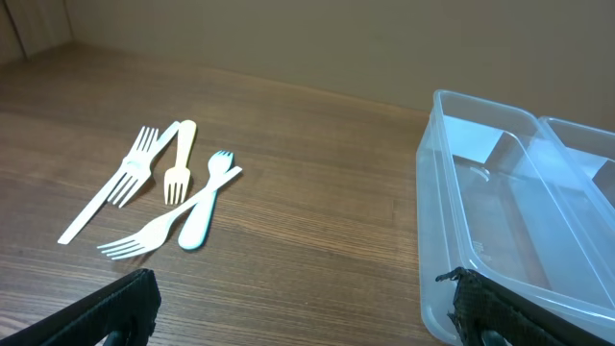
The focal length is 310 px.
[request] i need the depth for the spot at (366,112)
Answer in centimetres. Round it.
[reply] approx. 56cm
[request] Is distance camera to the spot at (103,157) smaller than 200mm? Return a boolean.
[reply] false
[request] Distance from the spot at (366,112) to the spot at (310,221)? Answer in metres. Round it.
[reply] approx. 0.30m
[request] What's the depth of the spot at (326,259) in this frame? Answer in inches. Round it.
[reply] approx. 12in
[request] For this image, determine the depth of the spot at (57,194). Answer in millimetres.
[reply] approx. 307mm
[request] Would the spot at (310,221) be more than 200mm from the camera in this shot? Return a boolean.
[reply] true
